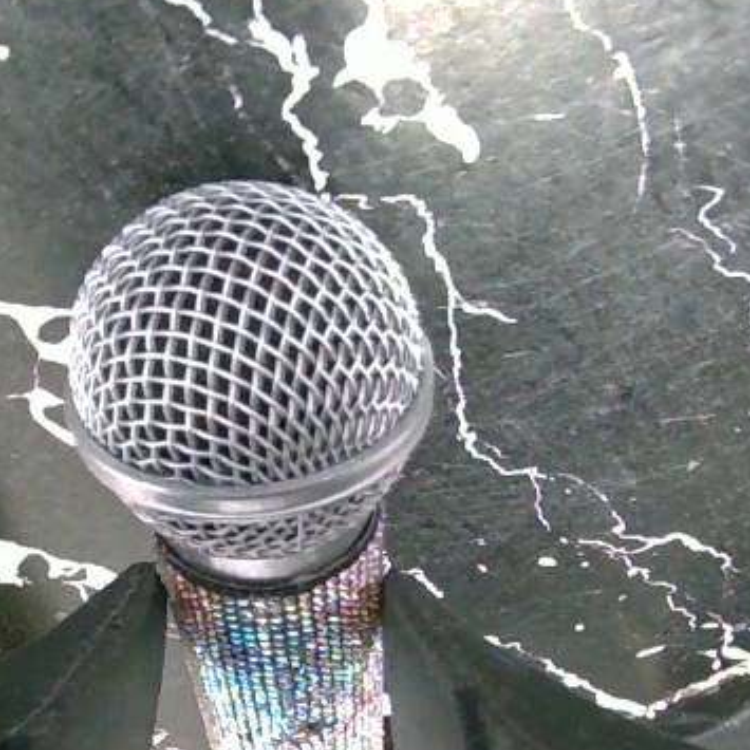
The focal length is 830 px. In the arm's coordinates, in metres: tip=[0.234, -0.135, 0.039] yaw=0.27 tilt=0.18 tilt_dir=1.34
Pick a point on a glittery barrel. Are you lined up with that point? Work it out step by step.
Glittery barrel: at (286, 664)
Spot straight below the gripper: (271, 587)
Error right in the picture ≈ 0.000 m
Error up in the picture ≈ 0.001 m
Picture right, in the arm's axes = (cos(yaw), sin(yaw)) = (cos(0.27), sin(0.27)) = (0.964, 0.267)
Picture up, in the arm's axes = (-sin(yaw), cos(yaw)) = (-0.267, 0.964)
Move = error right · picture right + error up · picture up = 0.000 · (0.964, 0.267) + 0.001 · (-0.267, 0.964) = (0.000, 0.001) m
Target = tip + move = (0.234, -0.135) + (0.000, 0.001) = (0.234, -0.134) m
Distance to move = √(0.000² + 0.001²) = 0.001 m
Lined up (within 0.02 m)? 0.001 < 0.02, so yes
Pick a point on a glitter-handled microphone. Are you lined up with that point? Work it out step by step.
Glitter-handled microphone: at (252, 372)
Spot straight below the gripper: (271, 587)
Error right in the picture ≈ -0.004 m
Error up in the picture ≈ 0.057 m
Picture right, in the arm's axes = (cos(yaw), sin(yaw)) = (cos(0.27), sin(0.27)) = (0.964, 0.267)
Picture up, in the arm's axes = (-sin(yaw), cos(yaw)) = (-0.267, 0.964)
Move = error right · picture right + error up · picture up = -0.004 · (0.964, 0.267) + 0.057 · (-0.267, 0.964) = (-0.019, 0.054) m
Target = tip + move = (0.234, -0.135) + (-0.019, 0.054) = (0.215, -0.081) m
Distance to move = √((-0.019)² + 0.054²) = 0.057 m
Lined up (within 0.02 m)? 0.057 ≥ 0.02, so no
